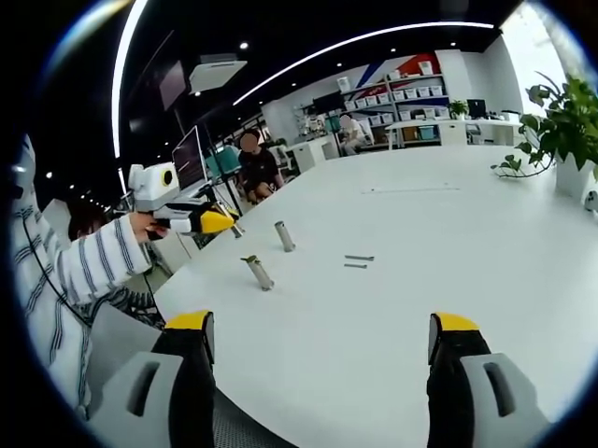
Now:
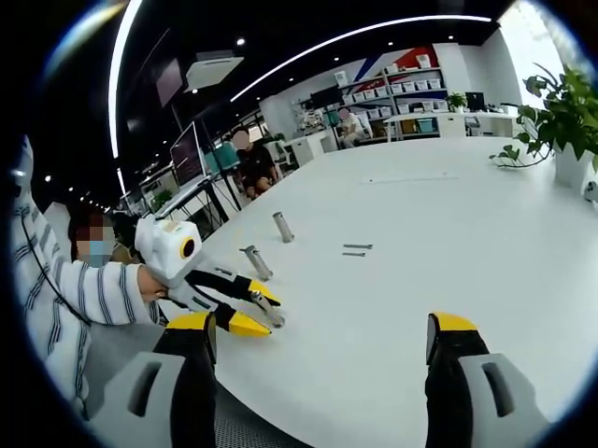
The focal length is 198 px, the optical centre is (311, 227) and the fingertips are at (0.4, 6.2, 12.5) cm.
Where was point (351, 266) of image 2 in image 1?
[353, 277]
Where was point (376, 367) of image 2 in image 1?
[375, 375]
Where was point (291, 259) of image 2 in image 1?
[293, 268]
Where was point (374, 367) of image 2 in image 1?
[373, 375]
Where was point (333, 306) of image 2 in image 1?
[334, 317]
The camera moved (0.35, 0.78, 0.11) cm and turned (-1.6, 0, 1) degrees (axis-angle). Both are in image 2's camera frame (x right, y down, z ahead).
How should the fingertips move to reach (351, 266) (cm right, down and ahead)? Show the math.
Same point in image 1: (353, 277)
Lens distortion: small
Without the rotation = (353, 277) rotated by (1.6, 0, -1) degrees = (354, 270)
Shift in y = 270 - 266 = 4 px, too small to triangulate
Depth: about 28.9 cm
Right of the camera = (x - centre x) * depth / focal length = (351 - 311) * 28.9 / 198 = 5.8 cm
Down from the camera = (y - centre y) * depth / focal length = (266 - 227) * 28.9 / 198 = 5.7 cm
Offset = (right, down, depth) - fingertips = (5.8, 5.7, 28.9) - (0.4, 6.2, 12.5) = (5.4, -0.5, 16.4) cm
Would closing now pinch that exact spot? no
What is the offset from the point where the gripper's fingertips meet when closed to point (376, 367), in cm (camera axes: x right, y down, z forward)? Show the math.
Same point in image 1: (375, 375)
Lens distortion: too large to triangulate
Depth: about 15.0 cm
Right of the camera: about 6.3 cm
Down from the camera: about 13.6 cm
Offset = (right, down, depth) - fingertips = (6.3, 13.6, 15.0) - (0.4, 6.2, 12.5) = (5.9, 7.4, 2.5) cm
Would closing now pinch that exact spot? no
